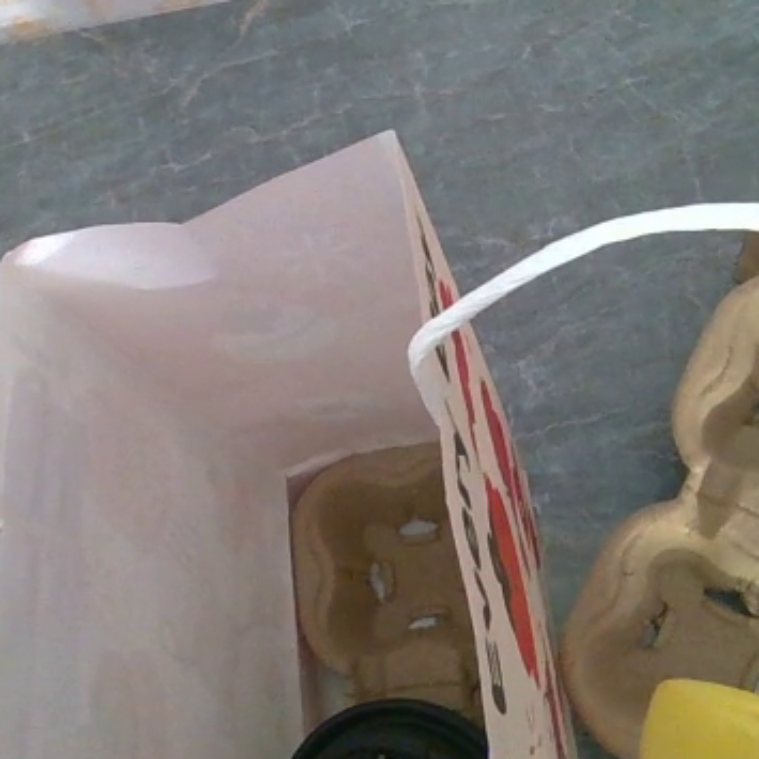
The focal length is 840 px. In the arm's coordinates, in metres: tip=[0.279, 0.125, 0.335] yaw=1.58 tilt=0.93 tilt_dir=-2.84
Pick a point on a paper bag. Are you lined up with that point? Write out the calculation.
Paper bag: at (180, 368)
Where the gripper would land if lowered vertically: (496, 755)
Offset right in the image ≈ -0.081 m
Offset up in the image ≈ 0.120 m
Image right, in the arm's axes = (cos(yaw), sin(yaw)) = (cos(1.58), sin(1.58)) = (-0.009, 1.000)
Image up, in the arm's axes = (-sin(yaw), cos(yaw)) = (-1.000, -0.009)
Move = offset right × image right + offset up × image up = -0.081 × (-0.009, 1.000) + 0.120 × (-1.000, -0.009) = (-0.119, -0.082) m
Target = tip + move = (0.279, 0.125) + (-0.119, -0.082) = (0.160, 0.043) m
Length of the move = √((-0.119)² + (-0.082)²) = 0.145 m
Lined up (within 0.02 m)? 0.145 ≥ 0.02, so no
